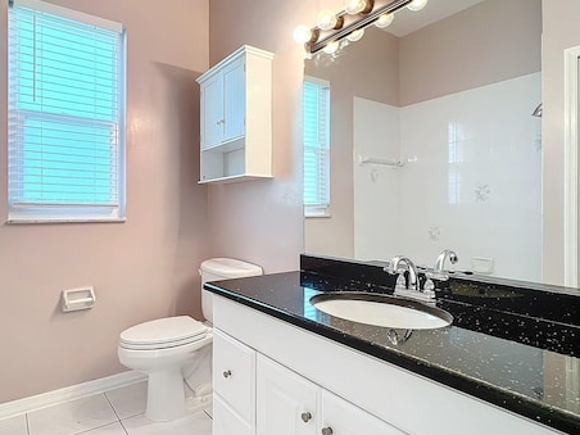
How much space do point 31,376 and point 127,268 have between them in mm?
755

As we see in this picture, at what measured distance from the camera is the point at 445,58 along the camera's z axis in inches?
53.6

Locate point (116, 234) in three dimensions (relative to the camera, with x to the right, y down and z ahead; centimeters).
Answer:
(-107, 10, 219)

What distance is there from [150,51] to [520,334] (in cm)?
238

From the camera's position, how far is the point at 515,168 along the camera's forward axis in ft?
3.91

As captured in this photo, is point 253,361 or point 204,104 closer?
point 253,361

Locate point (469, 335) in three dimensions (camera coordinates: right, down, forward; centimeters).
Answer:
(41, 28, 96)

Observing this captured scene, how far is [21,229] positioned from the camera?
6.11 ft

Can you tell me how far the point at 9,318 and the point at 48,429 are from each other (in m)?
0.59

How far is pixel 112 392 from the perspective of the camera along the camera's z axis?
219 centimetres

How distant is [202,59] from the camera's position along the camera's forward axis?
256cm

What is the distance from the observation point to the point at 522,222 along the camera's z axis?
3.87 feet

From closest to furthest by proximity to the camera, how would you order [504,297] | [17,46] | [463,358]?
[463,358] < [504,297] < [17,46]

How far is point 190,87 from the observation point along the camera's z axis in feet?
8.22

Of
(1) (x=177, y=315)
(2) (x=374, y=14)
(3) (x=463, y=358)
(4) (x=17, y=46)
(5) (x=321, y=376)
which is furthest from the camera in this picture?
(1) (x=177, y=315)

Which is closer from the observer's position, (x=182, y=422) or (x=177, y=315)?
(x=182, y=422)

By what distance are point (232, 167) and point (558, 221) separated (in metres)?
1.70

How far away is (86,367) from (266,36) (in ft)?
7.19

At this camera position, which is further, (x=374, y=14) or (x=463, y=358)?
(x=374, y=14)

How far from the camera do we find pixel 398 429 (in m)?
0.85

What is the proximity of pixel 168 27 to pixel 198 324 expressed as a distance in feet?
6.30

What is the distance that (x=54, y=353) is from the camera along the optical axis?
78.8 inches

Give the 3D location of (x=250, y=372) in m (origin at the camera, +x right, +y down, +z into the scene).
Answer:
(-0.14, 0.52, 1.27)
